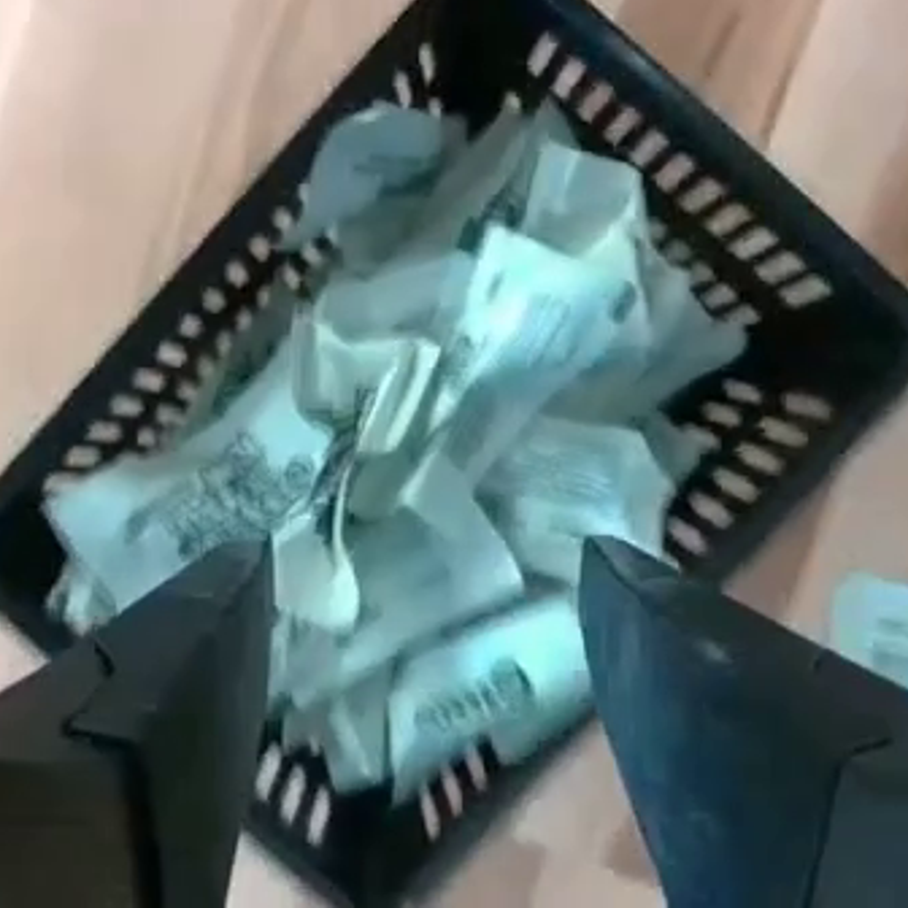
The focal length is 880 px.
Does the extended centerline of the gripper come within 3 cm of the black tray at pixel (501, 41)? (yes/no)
no
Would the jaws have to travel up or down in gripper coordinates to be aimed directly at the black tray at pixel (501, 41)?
up
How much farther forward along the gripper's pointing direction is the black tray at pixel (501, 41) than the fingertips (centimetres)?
8.2
